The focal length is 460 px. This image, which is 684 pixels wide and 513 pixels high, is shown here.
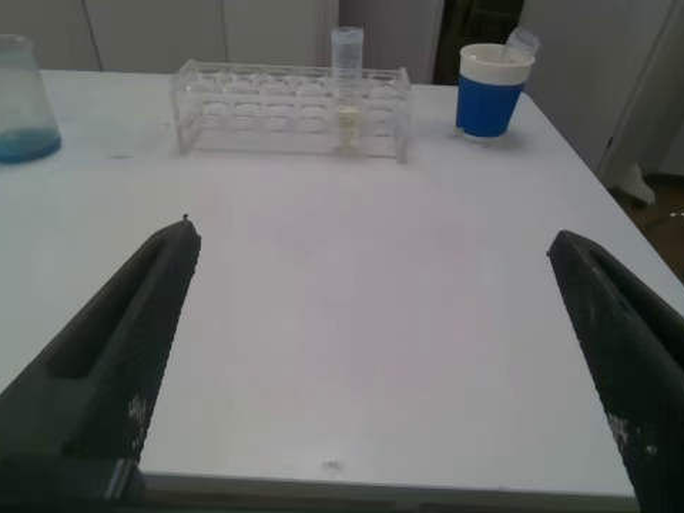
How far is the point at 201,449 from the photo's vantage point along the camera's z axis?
0.774 feet

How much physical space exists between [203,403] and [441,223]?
0.813 feet

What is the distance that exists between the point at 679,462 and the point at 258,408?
216mm

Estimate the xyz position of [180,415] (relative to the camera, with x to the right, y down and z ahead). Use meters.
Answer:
(-0.089, 0.087, 0.251)

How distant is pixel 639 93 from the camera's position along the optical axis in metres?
1.431

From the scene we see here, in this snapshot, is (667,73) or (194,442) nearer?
(194,442)

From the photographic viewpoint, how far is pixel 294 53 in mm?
1137

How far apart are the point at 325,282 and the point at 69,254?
200 millimetres

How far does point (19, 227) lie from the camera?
37.6cm

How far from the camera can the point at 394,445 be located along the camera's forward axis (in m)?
0.242

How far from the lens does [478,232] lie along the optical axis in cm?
39.6

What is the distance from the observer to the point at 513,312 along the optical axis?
1.061ft

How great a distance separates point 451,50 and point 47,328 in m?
2.540

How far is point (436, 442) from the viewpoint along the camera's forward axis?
24.5 centimetres

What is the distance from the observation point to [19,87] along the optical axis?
0.424 m

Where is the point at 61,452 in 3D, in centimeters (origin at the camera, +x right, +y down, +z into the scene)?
(-3.8, 2.7, 6.2)

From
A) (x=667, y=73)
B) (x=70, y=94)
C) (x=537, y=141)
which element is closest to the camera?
(x=537, y=141)

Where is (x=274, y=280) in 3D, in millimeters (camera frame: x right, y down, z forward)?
(-50, 17, 339)

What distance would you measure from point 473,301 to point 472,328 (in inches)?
1.04

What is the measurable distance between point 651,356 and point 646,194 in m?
1.923

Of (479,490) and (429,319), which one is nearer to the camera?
(479,490)

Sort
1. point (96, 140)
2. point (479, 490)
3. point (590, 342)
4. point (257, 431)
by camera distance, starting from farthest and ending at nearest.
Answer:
point (96, 140)
point (257, 431)
point (479, 490)
point (590, 342)

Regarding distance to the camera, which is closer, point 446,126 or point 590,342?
point 590,342
